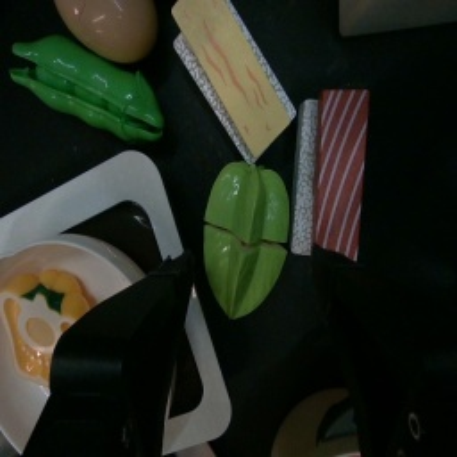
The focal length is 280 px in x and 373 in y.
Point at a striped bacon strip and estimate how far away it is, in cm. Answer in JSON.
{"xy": [343, 118], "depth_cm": 15.5}
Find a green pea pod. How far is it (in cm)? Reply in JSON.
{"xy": [66, 77], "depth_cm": 16.4}
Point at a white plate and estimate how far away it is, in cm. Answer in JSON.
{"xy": [97, 277], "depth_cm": 16.4}
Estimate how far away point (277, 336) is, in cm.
20.1
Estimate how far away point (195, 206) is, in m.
0.191
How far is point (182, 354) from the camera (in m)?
0.185
